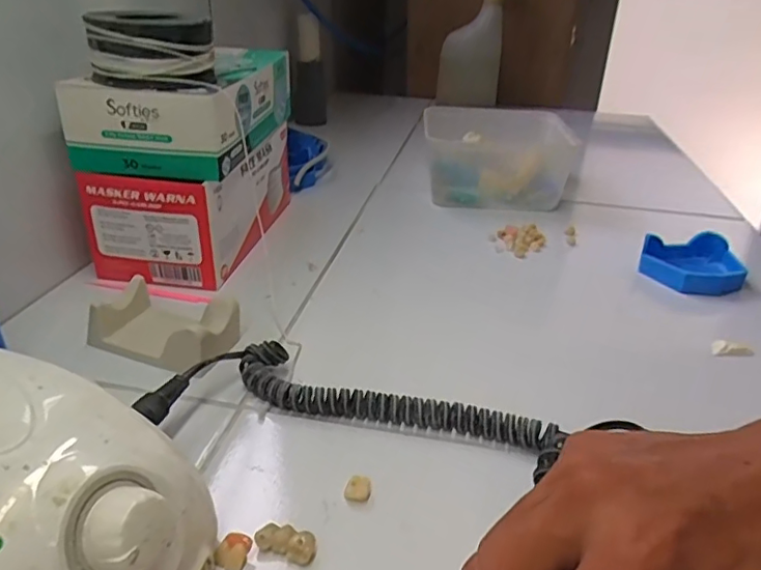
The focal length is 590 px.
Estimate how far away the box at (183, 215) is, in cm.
51.2
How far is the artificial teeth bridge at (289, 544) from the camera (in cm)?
25.9
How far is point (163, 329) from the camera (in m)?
0.364
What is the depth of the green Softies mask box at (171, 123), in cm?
47.7
